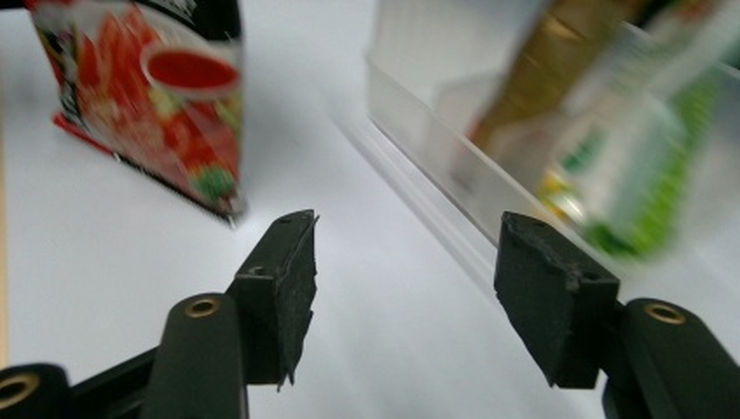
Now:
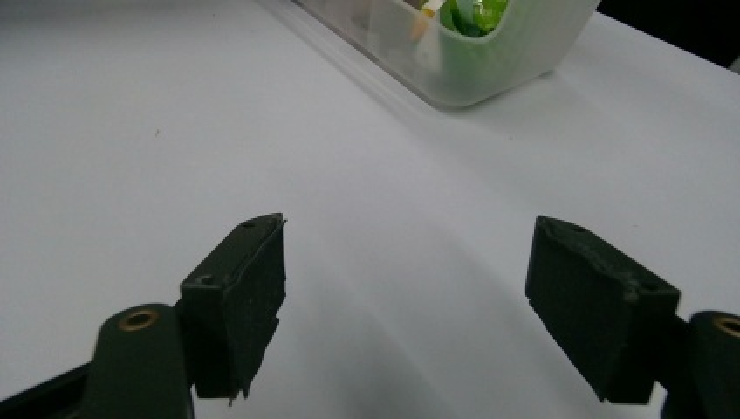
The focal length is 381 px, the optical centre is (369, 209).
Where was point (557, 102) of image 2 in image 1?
[692, 292]
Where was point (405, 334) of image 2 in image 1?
out of view
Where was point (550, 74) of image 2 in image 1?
[676, 244]
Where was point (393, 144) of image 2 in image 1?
[502, 359]
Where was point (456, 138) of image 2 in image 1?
hidden
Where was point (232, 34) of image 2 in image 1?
[316, 172]
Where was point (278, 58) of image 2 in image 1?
[365, 211]
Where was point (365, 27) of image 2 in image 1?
[468, 189]
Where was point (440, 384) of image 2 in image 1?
out of view
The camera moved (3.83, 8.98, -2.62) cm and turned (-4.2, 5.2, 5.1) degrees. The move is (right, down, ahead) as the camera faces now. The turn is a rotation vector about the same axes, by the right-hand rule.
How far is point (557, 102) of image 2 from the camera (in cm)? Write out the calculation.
In image 1: (692, 292)
Lens distortion: small
With the camera's turn undone = (692, 292) rotated by (4.2, -5.2, -5.1) degrees = (638, 233)
Shift in y = 233 − 102 = 131 px
Pixels from centre = 233 − 209 = 24 px
Depth = (focal length × move down − pixels from centre × move ahead) / shift = (381 × 8.98 − 24 × (-2.62)) / 131 = (3421.38 − (-62.88)) / 131 = 3484.26 / 131 = 26.6 cm
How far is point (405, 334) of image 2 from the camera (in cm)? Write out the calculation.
In image 1: out of view, so can't triangulate
Depth ≈ 14.5 cm
